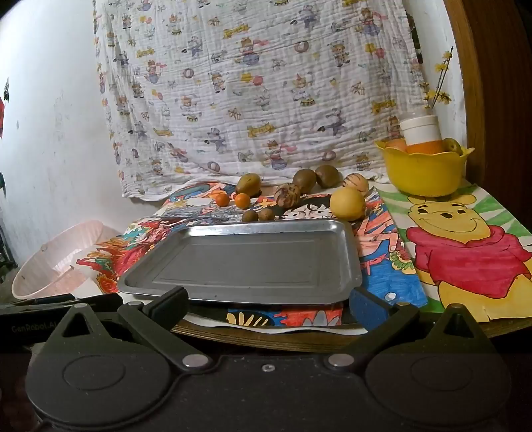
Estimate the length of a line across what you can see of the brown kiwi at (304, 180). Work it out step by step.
True size ≈ 5.1 cm
Opposite edges: (294, 174), (313, 186)
Apparent size = sqrt((313 - 294)^2 + (186 - 174)^2) = 22 px
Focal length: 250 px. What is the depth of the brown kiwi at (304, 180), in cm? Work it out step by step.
Distance = focal length * true size / apparent size = 250 * 5.1 / 22 = 58.0 cm
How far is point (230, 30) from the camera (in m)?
0.493
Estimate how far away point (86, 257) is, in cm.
34.7
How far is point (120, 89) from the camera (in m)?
0.646
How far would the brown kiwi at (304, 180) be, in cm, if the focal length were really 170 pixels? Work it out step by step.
Distance = focal length * true size / apparent size = 170 * 5.1 / 22 = 39.4 cm
